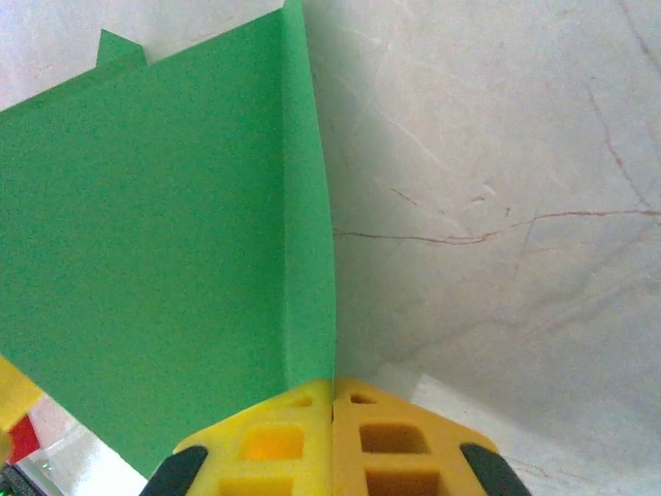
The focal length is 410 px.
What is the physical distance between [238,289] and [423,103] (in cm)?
6.4

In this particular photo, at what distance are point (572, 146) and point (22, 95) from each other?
0.654 feet

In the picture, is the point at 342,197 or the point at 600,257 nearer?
the point at 600,257

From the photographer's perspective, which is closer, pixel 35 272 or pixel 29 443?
pixel 35 272

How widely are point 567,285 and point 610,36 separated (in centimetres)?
4.2

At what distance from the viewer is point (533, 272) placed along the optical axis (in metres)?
0.079

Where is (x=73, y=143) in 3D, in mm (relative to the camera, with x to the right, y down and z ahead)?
(-52, -22, 84)

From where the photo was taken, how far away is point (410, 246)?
0.092 meters

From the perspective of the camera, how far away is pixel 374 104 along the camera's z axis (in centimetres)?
8.7

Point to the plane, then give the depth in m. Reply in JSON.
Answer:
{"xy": [186, 258], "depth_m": 0.100}

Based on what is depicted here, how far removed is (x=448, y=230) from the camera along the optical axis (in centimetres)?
8.6

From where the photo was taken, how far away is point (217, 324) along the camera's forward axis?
4.27 inches

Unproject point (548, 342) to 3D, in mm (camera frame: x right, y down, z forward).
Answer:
(45, 19, 81)

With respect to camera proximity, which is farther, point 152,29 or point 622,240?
point 152,29

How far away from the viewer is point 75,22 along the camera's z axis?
133mm

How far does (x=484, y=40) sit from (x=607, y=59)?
0.77 inches

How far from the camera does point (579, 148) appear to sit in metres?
0.069

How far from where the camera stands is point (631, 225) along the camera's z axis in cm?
6.8
